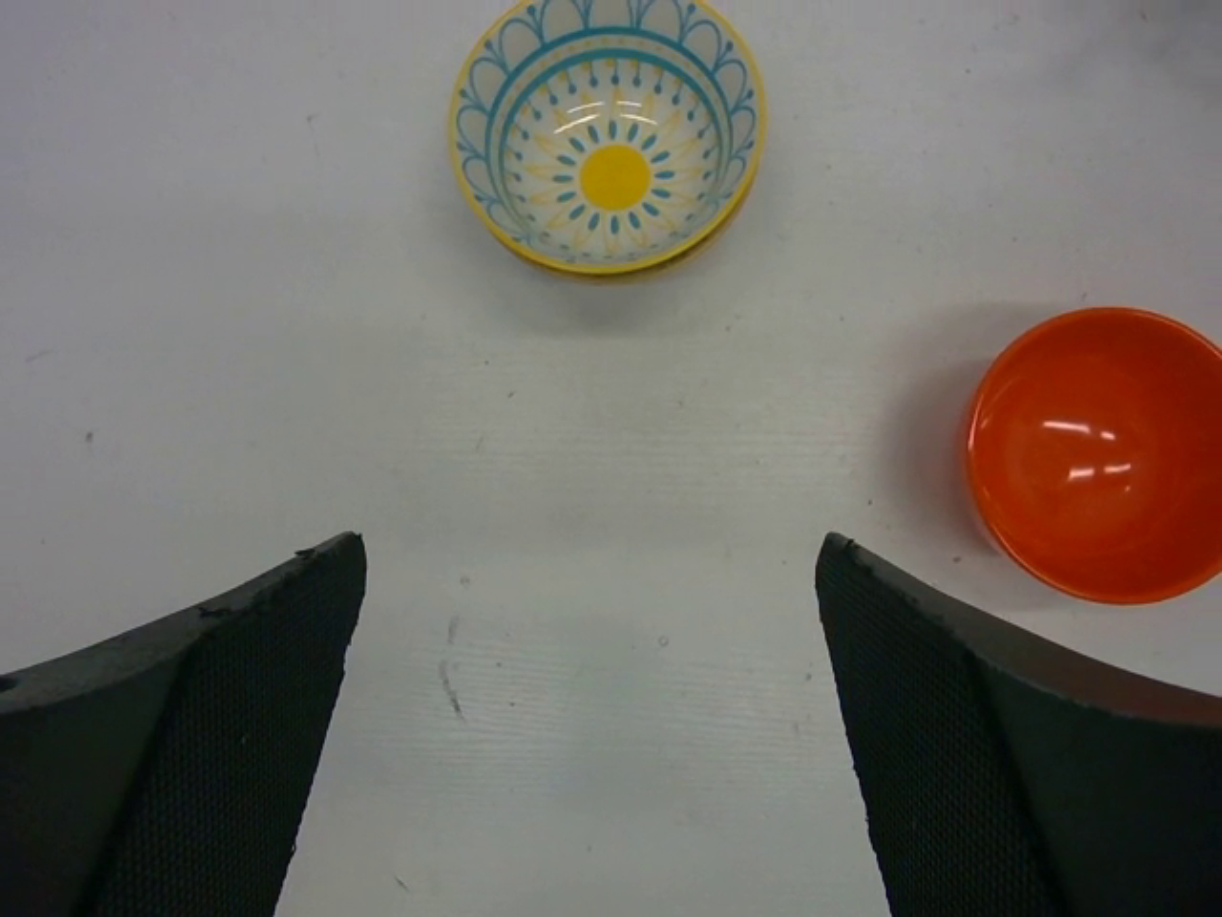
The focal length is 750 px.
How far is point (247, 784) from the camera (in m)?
0.104
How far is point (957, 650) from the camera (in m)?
0.089
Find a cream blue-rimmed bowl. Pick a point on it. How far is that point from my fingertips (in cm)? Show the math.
Where the fingertips would meet: pixel (582, 587), depth ≈ 14.8 cm
Cream blue-rimmed bowl: pixel (608, 119), depth ≈ 32.7 cm
Ahead = object depth − fingertip depth = 32.7 − 14.8 = 17.9 cm
Right of the fingertips ≈ 0.1 cm
Down from the fingertips ≈ -17.7 cm
Straight-line distance = √(ahead² + right² + down²) = √(17.9² + 0.1² + (-17.7)²) = 25.2 cm
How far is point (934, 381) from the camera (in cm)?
33.6
